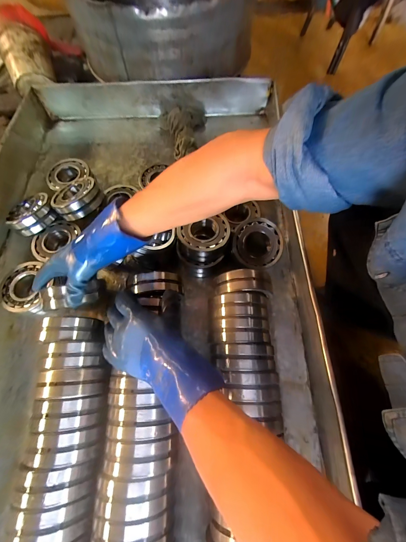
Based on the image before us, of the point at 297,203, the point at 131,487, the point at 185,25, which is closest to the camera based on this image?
the point at 297,203

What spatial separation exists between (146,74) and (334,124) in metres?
0.76

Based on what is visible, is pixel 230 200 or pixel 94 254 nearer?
pixel 230 200

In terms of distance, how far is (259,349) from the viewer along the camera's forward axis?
15.27 inches

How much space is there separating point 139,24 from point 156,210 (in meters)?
0.65

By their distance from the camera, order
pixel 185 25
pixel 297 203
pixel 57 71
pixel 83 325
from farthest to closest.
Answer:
pixel 57 71, pixel 185 25, pixel 83 325, pixel 297 203

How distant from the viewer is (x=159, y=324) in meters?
0.36

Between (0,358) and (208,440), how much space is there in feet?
1.67

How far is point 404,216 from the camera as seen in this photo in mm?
180

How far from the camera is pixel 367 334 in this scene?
59.4 cm

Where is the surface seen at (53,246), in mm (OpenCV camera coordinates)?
(-375, -61, 589)

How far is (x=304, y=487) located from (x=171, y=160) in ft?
2.58

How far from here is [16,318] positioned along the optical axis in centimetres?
52.8

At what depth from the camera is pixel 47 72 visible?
0.90 metres

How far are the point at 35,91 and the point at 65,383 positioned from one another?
88.0 cm

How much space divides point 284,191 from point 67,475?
18.65 inches

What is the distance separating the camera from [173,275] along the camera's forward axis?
45.6cm

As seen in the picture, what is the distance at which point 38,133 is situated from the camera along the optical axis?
2.492 feet

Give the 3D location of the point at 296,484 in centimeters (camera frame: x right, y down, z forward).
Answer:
(7.4, 16.9, 18.6)

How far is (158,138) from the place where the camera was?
2.586ft

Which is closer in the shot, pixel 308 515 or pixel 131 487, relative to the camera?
pixel 308 515

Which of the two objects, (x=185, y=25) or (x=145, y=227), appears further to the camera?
(x=185, y=25)

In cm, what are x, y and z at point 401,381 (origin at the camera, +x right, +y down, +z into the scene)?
(24.5, 13.5, 28.9)
